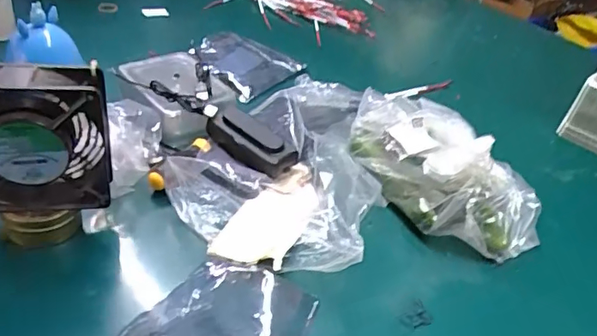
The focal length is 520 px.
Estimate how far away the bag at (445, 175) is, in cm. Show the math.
Edge pixels: (354, 118), (539, 243)
True size ≈ 24.1 cm
Size in the image = √((539 − 354)² + (243 − 118)²) = 223 px
Distance = focal length × true size ÷ size in the image = 520 × 24.1 ÷ 223 = 56.2 cm
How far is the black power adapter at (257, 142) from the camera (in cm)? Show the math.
Edge pixels: (210, 117), (287, 171)
True size ≈ 10.3 cm
Size in the image = √((287 − 210)² + (171 − 117)²) = 94 px
Distance = focal length × true size ÷ size in the image = 520 × 10.3 ÷ 94 = 57.0 cm
